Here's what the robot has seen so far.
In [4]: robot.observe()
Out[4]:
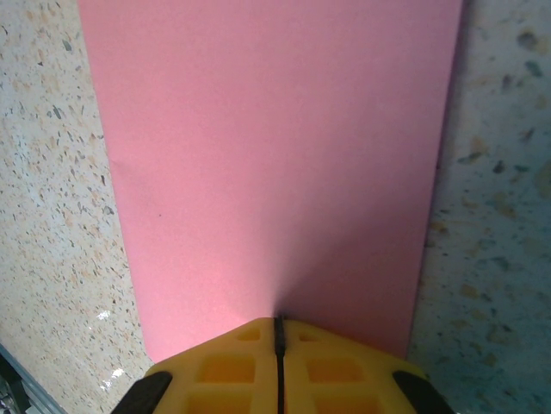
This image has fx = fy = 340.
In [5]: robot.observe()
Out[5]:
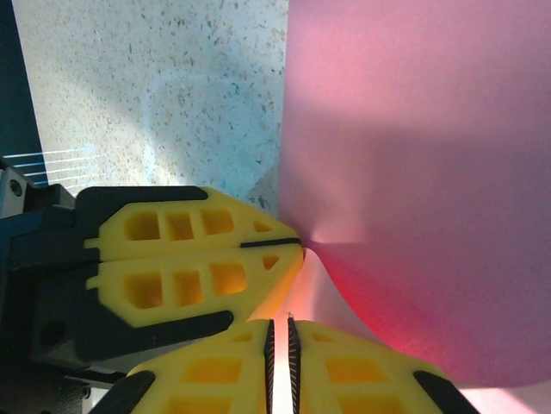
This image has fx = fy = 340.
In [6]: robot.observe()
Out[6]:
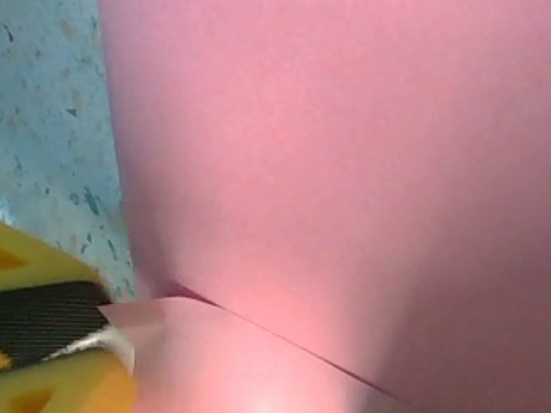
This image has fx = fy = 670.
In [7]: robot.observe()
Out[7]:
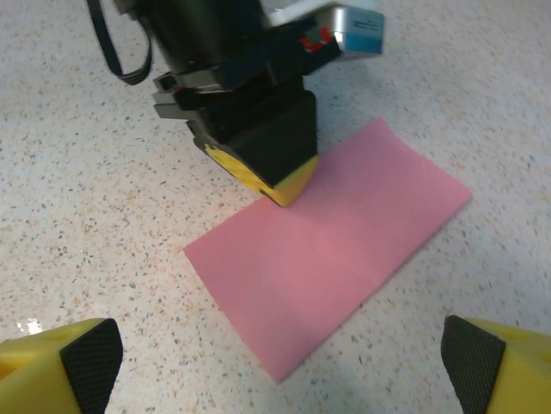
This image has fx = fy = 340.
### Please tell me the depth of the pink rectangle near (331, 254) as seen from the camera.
Approximately 8.9in.

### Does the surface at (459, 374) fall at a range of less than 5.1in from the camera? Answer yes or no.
Yes.

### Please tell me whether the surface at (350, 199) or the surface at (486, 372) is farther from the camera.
The surface at (350, 199).

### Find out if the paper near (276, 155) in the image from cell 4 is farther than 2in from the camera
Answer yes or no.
Yes.

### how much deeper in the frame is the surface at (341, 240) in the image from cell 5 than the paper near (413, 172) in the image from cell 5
Approximately 0.9in.

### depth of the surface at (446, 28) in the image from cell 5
Approximately 2.9in.

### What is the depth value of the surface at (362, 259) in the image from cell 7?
Approximately 8.9in.

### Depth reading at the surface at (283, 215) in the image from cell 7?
Approximately 9.4in.

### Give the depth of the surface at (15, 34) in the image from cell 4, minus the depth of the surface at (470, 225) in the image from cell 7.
-5.1in.

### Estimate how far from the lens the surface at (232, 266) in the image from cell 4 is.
Approximately 3.7in.

